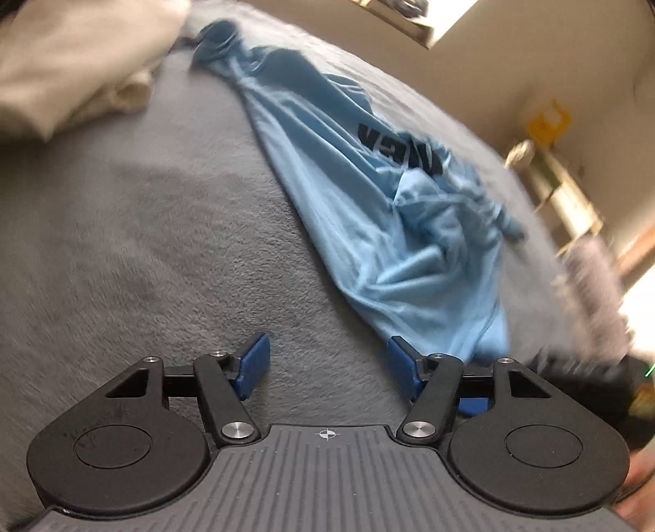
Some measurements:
Input: How far does the camera sit from the spot at x=452, y=104? Use inches. Use a full sentence.
Output: The spot at x=452, y=104 lies at roughly 51.2 in from the camera.
Input: Distance from camera: which is greater, the grey blanket at x=143, y=246 or the light blue T-shirt at x=369, y=192? Use a full sentence.
Output: Checking the grey blanket at x=143, y=246 against the light blue T-shirt at x=369, y=192, the farther from the camera turns out to be the light blue T-shirt.
Input: hey which is further back, the spot at x=561, y=179 or the spot at x=479, y=300
Use a full sentence.
Output: As for the spot at x=561, y=179 and the spot at x=479, y=300, the farther away is the spot at x=561, y=179.
